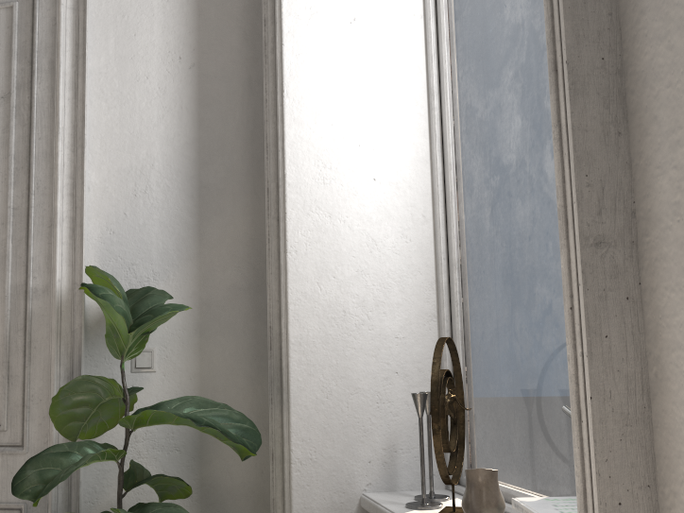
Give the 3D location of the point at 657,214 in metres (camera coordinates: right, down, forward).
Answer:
(0.22, -0.03, 0.59)

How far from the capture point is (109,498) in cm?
263

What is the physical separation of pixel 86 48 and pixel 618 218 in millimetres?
2492

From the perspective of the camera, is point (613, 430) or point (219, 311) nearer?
point (613, 430)

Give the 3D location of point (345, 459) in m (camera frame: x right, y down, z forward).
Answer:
(0.01, 0.59, 2.43)

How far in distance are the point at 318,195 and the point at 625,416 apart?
6.49 feet

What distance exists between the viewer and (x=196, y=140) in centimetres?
285

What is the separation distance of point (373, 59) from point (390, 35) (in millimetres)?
99

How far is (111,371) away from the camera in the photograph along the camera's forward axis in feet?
8.81

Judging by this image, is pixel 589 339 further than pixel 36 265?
No

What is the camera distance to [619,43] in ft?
2.07

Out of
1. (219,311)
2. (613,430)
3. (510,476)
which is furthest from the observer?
(219,311)

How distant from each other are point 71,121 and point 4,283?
1.94 feet

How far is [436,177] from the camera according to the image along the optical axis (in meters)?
2.58

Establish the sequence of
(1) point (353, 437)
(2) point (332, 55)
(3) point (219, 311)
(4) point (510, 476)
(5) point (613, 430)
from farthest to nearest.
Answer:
(3) point (219, 311), (2) point (332, 55), (1) point (353, 437), (4) point (510, 476), (5) point (613, 430)

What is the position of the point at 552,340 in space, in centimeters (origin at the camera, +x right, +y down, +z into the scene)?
(47, 19, 190)

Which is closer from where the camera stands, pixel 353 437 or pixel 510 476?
pixel 510 476

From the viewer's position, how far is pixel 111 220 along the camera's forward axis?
2755mm

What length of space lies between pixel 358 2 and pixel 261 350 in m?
1.17

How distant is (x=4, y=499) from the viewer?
264cm

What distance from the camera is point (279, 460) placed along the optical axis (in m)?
2.48

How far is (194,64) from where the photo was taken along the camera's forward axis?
2.89 metres

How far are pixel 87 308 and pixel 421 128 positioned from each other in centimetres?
122
